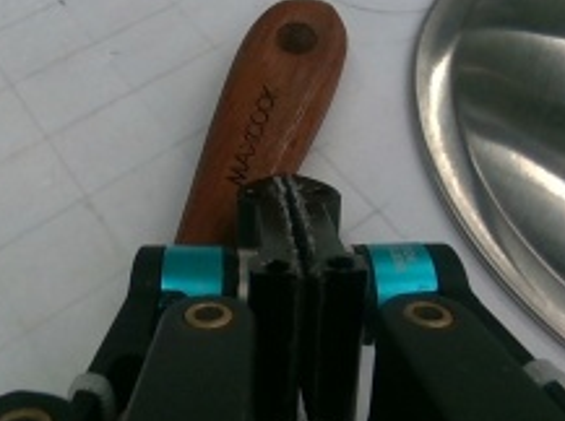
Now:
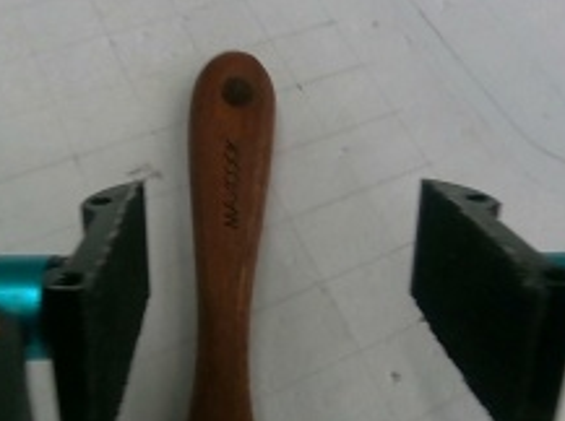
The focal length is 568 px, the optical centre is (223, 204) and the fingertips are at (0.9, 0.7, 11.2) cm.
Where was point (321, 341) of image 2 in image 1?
[85, 263]
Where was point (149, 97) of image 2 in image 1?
out of view
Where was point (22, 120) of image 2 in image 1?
out of view
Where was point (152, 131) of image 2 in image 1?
out of view
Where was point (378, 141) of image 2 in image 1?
[155, 37]
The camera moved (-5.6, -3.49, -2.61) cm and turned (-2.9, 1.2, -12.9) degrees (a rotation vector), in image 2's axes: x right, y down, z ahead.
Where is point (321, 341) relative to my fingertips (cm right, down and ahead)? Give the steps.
Match in image 1: (85, 263)
Lens distortion: small
Corrected for the turn = (85, 263) rotated by (2.9, -1.2, 12.9) degrees = (66, 201)
Parallax in x = 66 - 321 = -255 px
Pixels from centre = 66 - 223 = -157 px
Depth = (focal length × move right - pixels from centre × move ahead) / parallax = (568 × (-5.6) - (-157) × (-2.61)) / (-255) = (-3180.8 - 409.77) / (-255) = -3590.57 / (-255) = 14.1 cm
Right of the camera = (x - centre x) × depth / focal length = (321 - 223) × 14.1 / 568 = 2.4 cm
Down from the camera = (y - centre y) × depth / focal length = (341 - 204) × 14.1 / 568 = 3.4 cm
Offset = (right, down, depth) - fingertips = (2.4, 3.4, 14.1) - (0.9, 0.7, 11.2) = (1.5, 2.7, 2.9) cm
Between the fingers? no
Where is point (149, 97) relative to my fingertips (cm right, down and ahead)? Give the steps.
Match in image 1: out of view, so can't triangulate
Depth by eye ≈ 16.7 cm
Right of the camera = (x - centre x) × depth / focal length = (149 - 223) × 16.7 / 568 = -2.2 cm
Down from the camera = (y - centre y) × depth / focal length = (97 - 204) × 16.7 / 568 = -3.1 cm
Offset = (right, down, depth) - fingertips = (-2.2, -3.1, 16.7) - (0.9, 0.7, 11.2) = (-3.1, -3.8, 5.5) cm
Between the fingers? no
